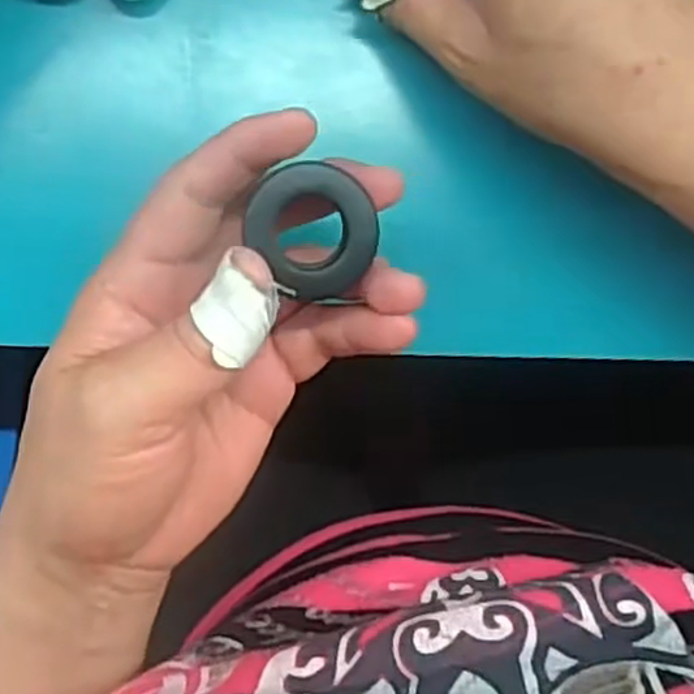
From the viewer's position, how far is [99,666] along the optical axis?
272 mm

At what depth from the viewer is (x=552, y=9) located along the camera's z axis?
9.47 inches

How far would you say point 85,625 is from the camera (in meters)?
0.261

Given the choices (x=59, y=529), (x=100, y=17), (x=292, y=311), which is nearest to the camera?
(x=59, y=529)

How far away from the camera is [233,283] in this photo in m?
0.223

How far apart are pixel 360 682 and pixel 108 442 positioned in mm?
98

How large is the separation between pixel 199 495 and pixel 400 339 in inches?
3.00

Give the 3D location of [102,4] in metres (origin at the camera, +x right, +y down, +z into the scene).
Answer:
(-0.088, -0.123, 0.292)

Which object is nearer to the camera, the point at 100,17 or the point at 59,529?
the point at 59,529

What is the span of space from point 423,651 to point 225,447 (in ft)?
0.261

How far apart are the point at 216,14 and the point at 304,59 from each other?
36mm

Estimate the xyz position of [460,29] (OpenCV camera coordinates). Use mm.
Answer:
(35, -100, 265)

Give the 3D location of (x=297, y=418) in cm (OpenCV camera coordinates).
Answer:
(-3.1, 4.2, 53.1)

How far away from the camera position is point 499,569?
32.9 centimetres

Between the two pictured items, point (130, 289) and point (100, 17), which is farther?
point (100, 17)

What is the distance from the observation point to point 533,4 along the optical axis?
24.1 centimetres

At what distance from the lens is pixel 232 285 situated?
22.3 centimetres

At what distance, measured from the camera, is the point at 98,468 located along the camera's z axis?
0.223 m

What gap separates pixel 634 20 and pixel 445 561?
20.1 centimetres

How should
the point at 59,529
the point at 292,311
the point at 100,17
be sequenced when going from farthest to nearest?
the point at 100,17 > the point at 292,311 > the point at 59,529

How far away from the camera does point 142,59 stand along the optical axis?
29.4 cm

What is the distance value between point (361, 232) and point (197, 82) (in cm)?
10.1
